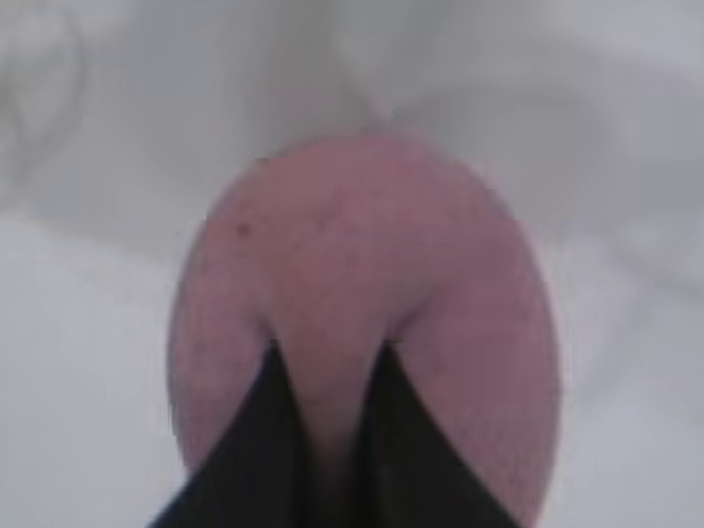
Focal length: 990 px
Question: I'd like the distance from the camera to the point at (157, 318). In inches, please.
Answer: 7.4 inches

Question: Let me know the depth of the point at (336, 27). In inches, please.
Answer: 6.3 inches

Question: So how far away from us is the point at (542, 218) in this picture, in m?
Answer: 0.180 meters

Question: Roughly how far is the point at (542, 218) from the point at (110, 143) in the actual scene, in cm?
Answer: 7.8 centimeters

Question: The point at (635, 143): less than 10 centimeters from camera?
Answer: nope

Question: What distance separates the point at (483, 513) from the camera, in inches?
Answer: 3.5 inches

